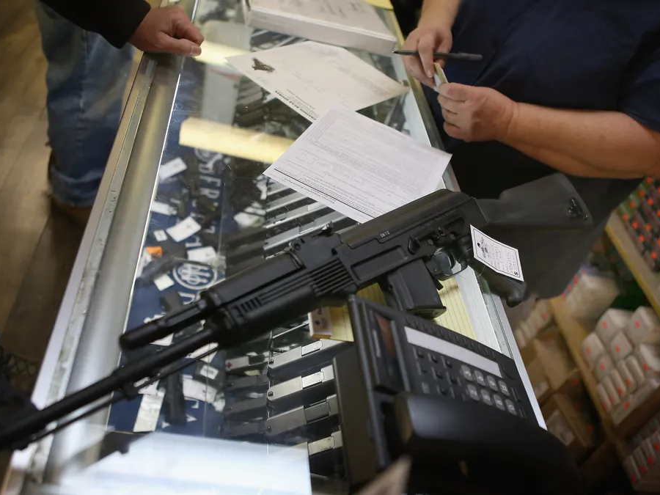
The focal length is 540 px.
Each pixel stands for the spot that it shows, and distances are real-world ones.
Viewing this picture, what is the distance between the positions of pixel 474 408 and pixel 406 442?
0.26ft

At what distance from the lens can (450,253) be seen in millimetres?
746

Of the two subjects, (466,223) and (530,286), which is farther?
(530,286)

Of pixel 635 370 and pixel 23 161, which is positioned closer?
pixel 635 370

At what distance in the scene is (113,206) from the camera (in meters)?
0.67

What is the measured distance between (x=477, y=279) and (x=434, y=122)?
42 centimetres

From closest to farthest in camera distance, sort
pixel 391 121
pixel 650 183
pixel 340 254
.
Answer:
pixel 340 254, pixel 391 121, pixel 650 183

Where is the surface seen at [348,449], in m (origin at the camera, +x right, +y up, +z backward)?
(0.02, -0.19, -0.50)

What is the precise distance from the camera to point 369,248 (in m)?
0.66

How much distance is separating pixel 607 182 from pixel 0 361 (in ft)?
4.68

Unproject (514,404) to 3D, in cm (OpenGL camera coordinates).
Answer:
(19, -16, -55)

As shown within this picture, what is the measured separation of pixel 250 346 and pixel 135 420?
0.16m

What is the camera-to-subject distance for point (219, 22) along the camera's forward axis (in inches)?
44.1

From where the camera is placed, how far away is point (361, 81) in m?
1.08

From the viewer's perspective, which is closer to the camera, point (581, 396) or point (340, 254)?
point (340, 254)

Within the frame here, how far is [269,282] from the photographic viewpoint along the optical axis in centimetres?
56

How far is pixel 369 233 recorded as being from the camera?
0.68 metres

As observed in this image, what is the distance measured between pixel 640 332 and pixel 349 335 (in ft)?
3.82

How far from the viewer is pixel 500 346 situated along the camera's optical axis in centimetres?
70

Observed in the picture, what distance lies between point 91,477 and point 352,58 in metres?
0.94

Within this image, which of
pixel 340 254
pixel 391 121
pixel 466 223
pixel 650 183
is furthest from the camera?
pixel 650 183

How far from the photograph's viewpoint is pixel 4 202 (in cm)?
165

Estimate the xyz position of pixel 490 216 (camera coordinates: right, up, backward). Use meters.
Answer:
(0.23, 0.05, -0.80)
